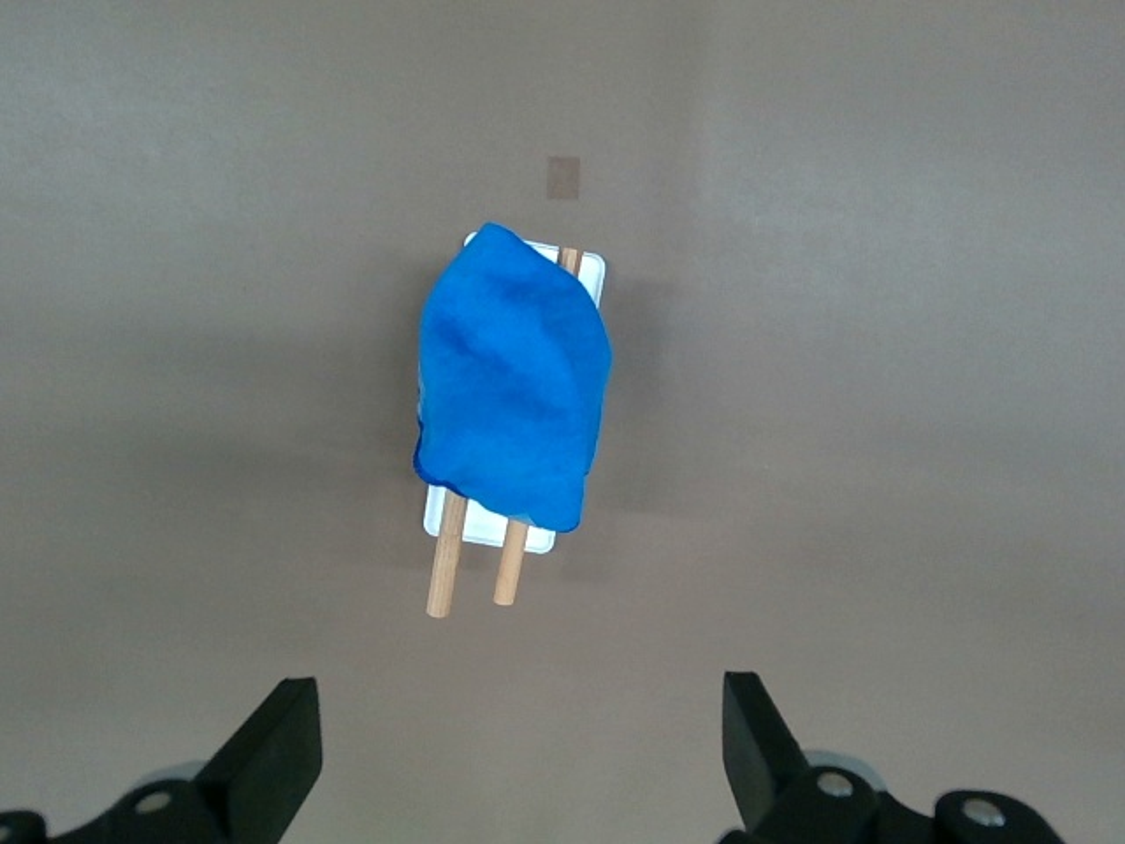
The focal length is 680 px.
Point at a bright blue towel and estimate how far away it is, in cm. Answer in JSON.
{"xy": [514, 373], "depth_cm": 38.0}
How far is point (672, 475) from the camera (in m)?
0.551
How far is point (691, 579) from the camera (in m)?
0.573
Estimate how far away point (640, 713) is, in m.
0.601
